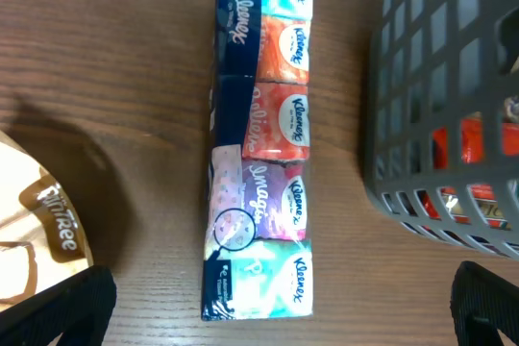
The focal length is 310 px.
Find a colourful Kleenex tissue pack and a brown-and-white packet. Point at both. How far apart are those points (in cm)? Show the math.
Colourful Kleenex tissue pack: at (258, 259), depth ≈ 19.9 cm
Brown-and-white packet: at (21, 250), depth ≈ 18.6 cm
Gap across the image ≈ 14.2 cm
Depth gap = 19.9 − 18.6 = 1.3 cm
Distance = √(gap across the image² + depth gap²) = √(14.2² + 1.3²) = 14.3 cm
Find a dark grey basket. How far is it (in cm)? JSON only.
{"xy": [435, 48], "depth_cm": 17.5}
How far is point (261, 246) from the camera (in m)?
0.20
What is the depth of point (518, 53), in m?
0.12
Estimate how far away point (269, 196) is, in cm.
20.3
